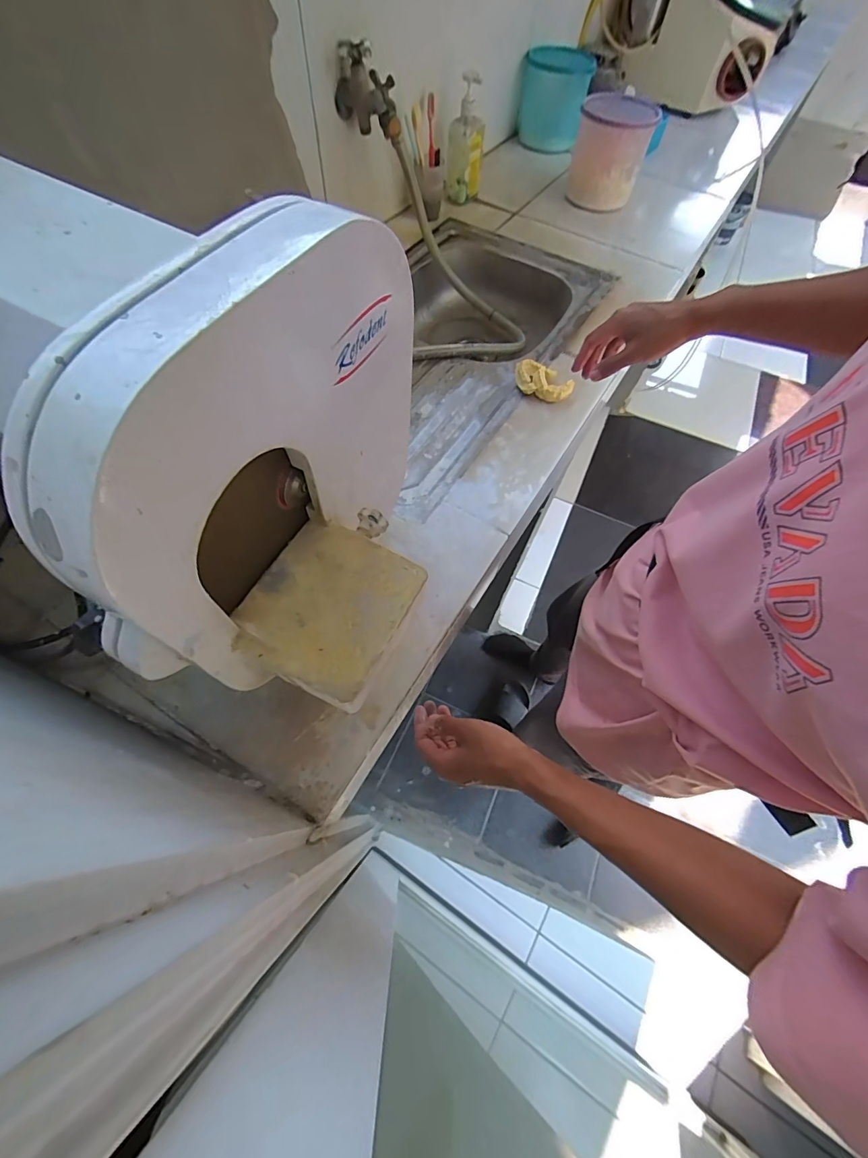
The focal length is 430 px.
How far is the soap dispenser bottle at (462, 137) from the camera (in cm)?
92.8
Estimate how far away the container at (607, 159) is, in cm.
98.3
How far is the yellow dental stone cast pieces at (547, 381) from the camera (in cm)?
71.2
